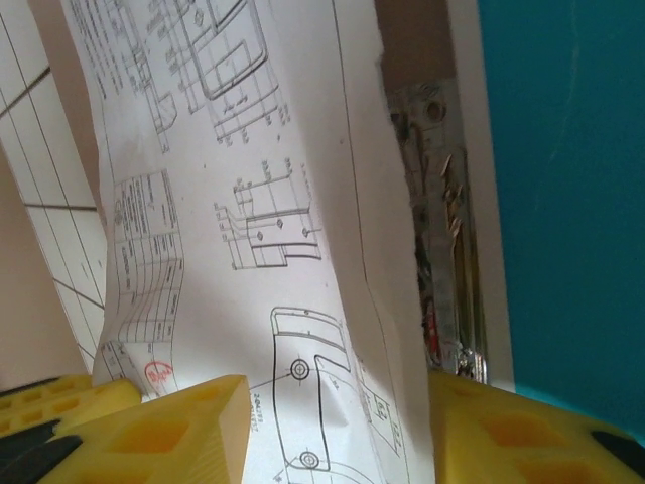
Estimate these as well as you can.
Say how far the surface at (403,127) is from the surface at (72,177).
0.313 m.
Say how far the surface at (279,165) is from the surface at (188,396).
0.073 m.
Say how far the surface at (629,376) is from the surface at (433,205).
0.053 m.
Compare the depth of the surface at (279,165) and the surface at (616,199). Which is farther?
The surface at (279,165).
